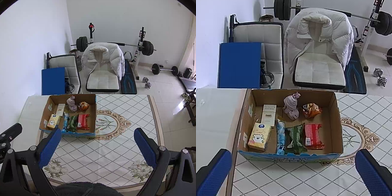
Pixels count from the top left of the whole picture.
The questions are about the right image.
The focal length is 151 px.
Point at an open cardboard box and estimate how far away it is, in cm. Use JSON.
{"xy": [337, 125], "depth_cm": 51.6}
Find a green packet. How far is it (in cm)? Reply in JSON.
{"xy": [295, 139], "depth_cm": 51.0}
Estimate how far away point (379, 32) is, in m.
1.52
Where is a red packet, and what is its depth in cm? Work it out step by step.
Position in the image: (313, 136)
Opposite edges: (313, 123), (314, 149)
Size in pixels = √((314 − 313)² + (149 − 123)²) = 26 px
True size ≈ 9.7 cm
Depth = focal length × true size ÷ size in pixels = 151 × 9.7 ÷ 26 = 56.3 cm
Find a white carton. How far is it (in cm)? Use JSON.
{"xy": [268, 112], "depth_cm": 61.7}
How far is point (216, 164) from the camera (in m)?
0.09
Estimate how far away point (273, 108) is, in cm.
63.0
